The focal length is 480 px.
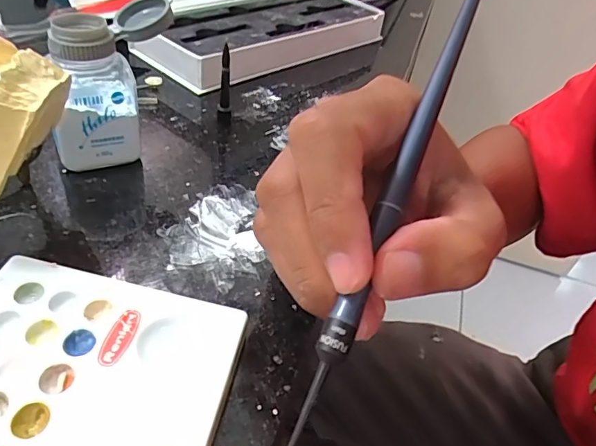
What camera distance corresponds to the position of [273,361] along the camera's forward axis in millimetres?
172

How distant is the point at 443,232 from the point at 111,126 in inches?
6.64

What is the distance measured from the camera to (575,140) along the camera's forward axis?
30.9 cm

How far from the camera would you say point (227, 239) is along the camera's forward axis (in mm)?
216

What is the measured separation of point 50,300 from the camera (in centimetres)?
16.4

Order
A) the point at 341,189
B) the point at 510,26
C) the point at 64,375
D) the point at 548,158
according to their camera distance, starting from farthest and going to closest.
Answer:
1. the point at 510,26
2. the point at 548,158
3. the point at 64,375
4. the point at 341,189

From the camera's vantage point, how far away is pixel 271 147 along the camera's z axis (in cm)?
28.3

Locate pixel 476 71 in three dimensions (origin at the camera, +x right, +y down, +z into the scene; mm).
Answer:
(368, -314, 1013)

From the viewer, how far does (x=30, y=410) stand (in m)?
0.14

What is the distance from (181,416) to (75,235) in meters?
0.10

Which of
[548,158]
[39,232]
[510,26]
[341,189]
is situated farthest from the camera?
[510,26]

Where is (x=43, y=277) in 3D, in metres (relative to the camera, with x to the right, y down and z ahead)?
(-0.095, 0.020, 0.171)

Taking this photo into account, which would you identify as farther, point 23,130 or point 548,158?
point 548,158

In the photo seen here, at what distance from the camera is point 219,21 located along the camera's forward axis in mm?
366

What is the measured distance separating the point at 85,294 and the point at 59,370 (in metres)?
0.03

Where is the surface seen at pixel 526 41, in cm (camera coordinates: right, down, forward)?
(46.1, -37.0, 99.8)

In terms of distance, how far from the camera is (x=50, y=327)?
0.16 m

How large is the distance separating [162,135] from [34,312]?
0.14m

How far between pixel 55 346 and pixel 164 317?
37 mm

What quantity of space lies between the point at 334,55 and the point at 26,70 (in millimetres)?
295

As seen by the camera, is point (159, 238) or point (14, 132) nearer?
point (14, 132)

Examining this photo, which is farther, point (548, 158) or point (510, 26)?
point (510, 26)

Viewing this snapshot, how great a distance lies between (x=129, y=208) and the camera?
223mm
